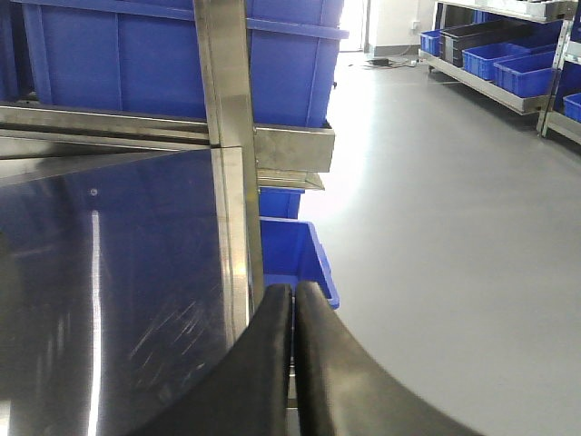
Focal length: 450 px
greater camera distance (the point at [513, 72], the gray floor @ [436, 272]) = The point at [513, 72]
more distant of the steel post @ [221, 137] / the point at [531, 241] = The point at [531, 241]
